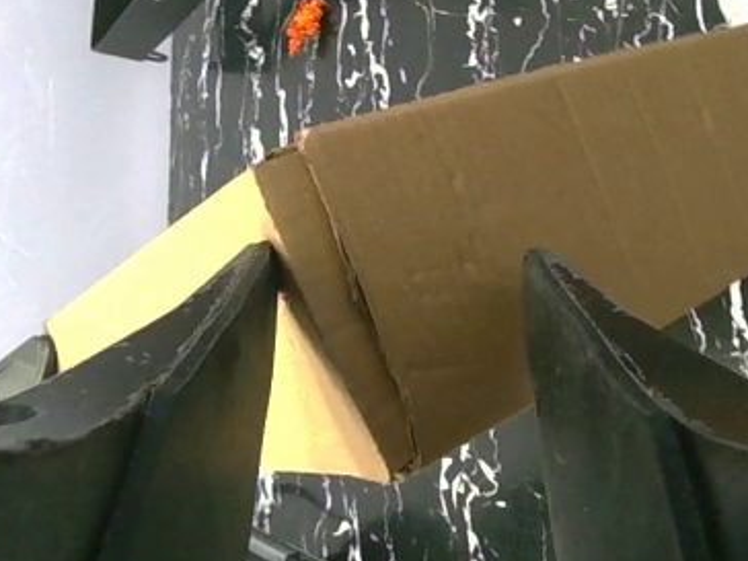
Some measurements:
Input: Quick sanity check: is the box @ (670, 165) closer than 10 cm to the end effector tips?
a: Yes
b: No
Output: a
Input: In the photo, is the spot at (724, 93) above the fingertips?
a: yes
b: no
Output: a
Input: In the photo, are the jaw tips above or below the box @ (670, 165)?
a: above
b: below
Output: b
